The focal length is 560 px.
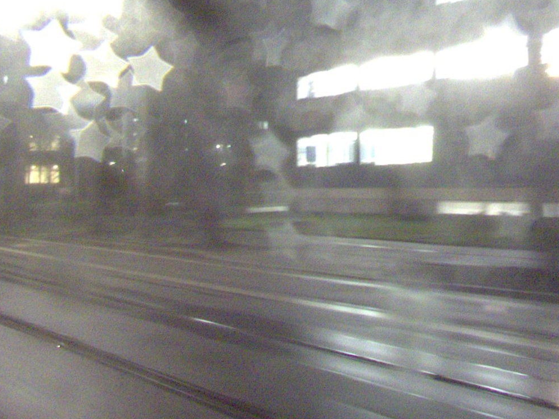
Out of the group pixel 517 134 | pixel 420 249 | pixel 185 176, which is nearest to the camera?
pixel 420 249

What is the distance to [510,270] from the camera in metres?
8.65

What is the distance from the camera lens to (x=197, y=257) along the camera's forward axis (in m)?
12.4

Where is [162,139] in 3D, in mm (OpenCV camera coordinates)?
(-11825, -6978, 58107)

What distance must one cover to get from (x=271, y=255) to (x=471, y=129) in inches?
652

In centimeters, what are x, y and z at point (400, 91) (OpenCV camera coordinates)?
(533, -502, 2410)

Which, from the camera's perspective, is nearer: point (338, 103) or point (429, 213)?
point (429, 213)

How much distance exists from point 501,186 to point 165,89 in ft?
197

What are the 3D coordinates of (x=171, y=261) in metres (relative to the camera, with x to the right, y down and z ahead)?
(-2.10, 0.99, 11.31)

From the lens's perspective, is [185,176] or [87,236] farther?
[185,176]

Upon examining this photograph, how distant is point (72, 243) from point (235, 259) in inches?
226

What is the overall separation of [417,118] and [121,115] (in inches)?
808

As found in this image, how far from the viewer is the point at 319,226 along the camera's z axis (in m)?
17.8

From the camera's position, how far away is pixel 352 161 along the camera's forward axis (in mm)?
26360

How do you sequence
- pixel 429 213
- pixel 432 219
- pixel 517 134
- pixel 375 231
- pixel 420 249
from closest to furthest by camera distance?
pixel 420 249, pixel 375 231, pixel 432 219, pixel 429 213, pixel 517 134

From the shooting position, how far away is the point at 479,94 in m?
21.5

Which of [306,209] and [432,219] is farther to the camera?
[306,209]

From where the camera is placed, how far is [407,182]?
2417 cm

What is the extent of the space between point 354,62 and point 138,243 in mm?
15095

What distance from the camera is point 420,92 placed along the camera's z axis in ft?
76.9

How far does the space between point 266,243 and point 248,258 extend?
1992 mm

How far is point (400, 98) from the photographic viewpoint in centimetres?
2413

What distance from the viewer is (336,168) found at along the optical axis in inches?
1066
